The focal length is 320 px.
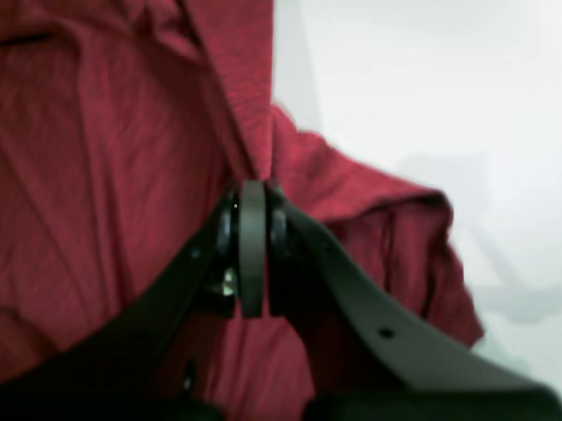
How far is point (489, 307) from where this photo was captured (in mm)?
192

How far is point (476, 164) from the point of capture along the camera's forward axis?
0.673 ft

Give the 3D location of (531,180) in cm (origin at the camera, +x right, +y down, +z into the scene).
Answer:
(14.8, -1.7, 20.0)

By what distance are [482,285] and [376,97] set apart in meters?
0.133

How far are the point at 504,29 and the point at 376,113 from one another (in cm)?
9.6

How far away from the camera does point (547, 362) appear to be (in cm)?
18.5

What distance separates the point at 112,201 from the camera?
232 millimetres

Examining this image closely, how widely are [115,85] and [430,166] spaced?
239mm

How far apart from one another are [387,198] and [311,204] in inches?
1.72

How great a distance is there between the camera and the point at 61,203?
0.237 m

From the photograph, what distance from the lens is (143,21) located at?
0.249 m

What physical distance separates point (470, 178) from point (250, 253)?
171 mm

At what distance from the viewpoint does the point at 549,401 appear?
41 mm

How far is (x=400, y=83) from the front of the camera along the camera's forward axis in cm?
21.8

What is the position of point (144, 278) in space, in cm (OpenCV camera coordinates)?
(-9.6, 4.8, 21.9)

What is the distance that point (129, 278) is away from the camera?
221 mm

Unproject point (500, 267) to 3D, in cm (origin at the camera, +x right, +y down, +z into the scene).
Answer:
(12.7, 3.3, 19.5)

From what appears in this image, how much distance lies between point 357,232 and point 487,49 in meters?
0.147
